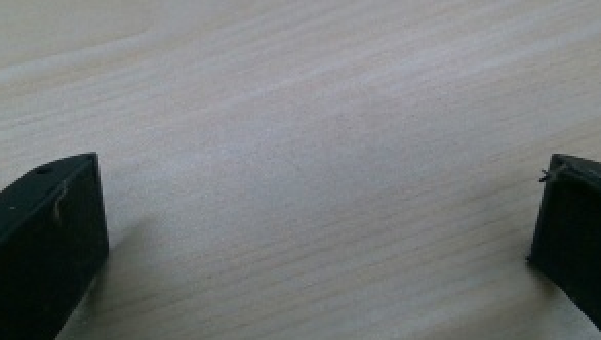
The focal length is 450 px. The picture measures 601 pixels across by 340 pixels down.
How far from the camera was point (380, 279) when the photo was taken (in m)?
0.11

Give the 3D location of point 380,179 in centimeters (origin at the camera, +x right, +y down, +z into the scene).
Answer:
(2.0, 0.2, 11.6)

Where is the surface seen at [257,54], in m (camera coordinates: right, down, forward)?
(-0.013, -0.034, 0.127)

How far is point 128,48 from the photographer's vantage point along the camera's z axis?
0.418 feet

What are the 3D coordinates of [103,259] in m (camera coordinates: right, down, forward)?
(-0.046, 0.021, 0.103)

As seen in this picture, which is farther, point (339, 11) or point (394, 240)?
point (339, 11)

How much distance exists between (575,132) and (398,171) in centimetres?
5.0

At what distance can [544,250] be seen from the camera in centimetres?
9.4

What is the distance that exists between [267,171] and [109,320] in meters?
0.05

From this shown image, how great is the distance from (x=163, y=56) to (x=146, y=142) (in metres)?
0.03

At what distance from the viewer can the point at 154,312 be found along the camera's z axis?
0.344ft

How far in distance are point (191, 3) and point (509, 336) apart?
0.12 m

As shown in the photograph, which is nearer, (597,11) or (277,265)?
(277,265)

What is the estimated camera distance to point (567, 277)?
86mm

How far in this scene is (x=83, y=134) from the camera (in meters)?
0.12

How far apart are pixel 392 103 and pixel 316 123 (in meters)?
0.02

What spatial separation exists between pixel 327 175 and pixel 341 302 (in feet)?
0.10

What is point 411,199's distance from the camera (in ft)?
0.38

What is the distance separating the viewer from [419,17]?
0.13 metres

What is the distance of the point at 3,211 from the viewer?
0.215ft
